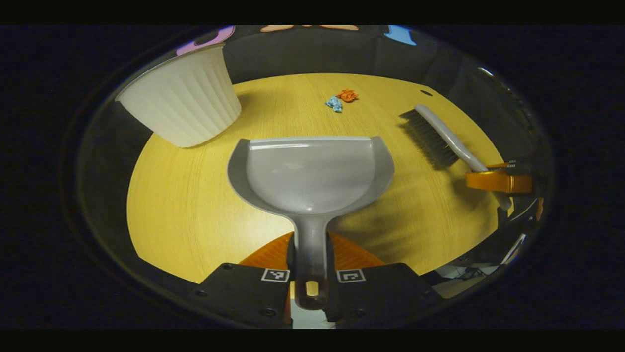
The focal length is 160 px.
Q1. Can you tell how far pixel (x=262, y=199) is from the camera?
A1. About 19.5 cm.

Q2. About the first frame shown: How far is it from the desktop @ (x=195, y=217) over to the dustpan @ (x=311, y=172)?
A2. About 20.0 cm.

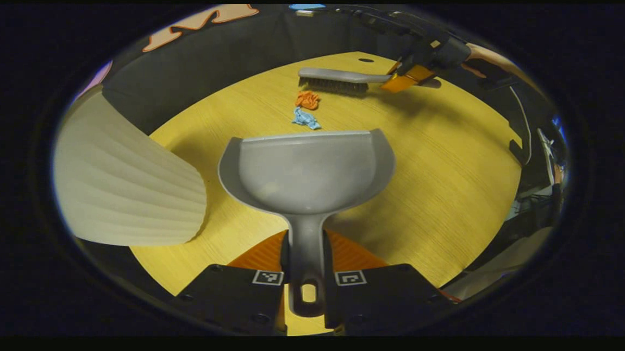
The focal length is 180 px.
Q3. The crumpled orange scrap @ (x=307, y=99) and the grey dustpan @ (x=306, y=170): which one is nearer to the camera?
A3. The grey dustpan.

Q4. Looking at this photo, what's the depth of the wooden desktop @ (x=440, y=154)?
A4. About 23.8 cm.

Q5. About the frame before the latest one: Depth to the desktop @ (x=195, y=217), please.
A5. About 19.2 cm.

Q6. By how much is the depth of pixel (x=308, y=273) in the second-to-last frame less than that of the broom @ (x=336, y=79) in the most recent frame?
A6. 18.3 cm.

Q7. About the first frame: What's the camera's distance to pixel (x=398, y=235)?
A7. About 17.4 cm.

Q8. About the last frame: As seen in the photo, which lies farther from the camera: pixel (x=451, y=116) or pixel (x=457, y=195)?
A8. Pixel (x=451, y=116).

